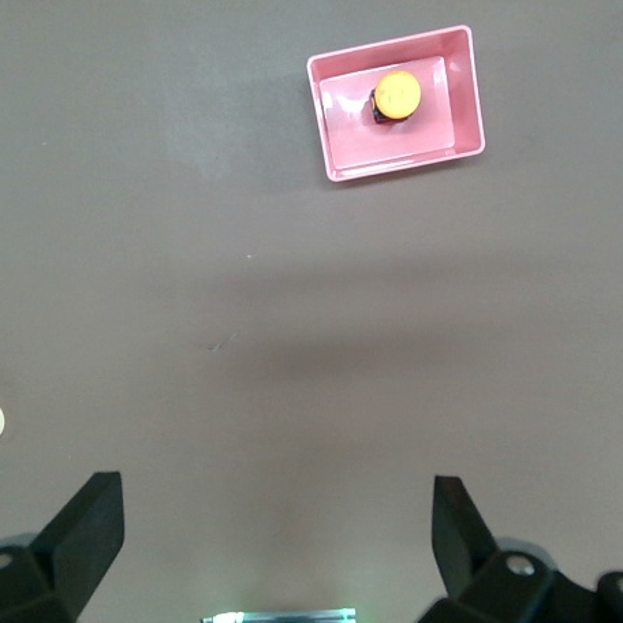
### Is the breadth of the button smaller than 1.7cm? (yes/no)
No

### Quick one: depth of the button? A rough figure will do.
45cm

